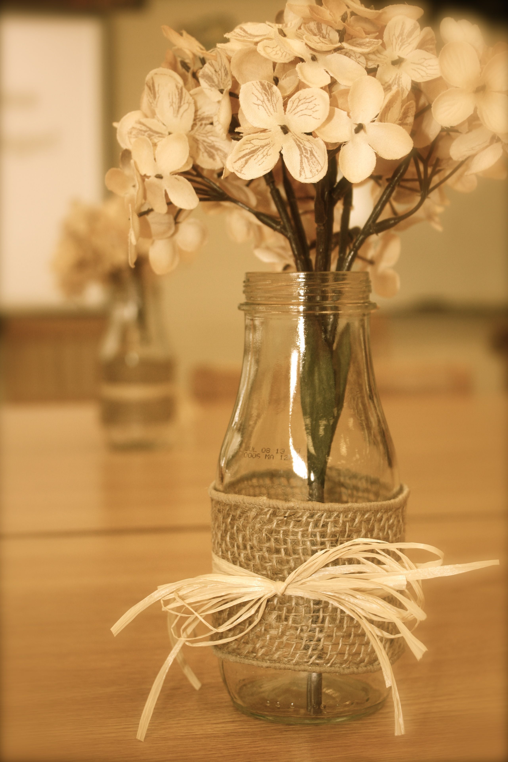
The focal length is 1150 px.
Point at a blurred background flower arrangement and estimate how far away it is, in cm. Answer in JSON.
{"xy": [129, 312], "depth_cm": 98.8}
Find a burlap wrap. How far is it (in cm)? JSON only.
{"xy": [285, 551], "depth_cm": 40.5}
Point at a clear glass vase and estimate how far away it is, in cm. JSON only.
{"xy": [307, 452], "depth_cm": 40.5}
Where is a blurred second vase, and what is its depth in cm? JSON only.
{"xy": [137, 366], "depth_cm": 96.9}
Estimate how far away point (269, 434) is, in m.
0.412
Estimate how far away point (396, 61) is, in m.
0.383
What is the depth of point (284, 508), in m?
0.401
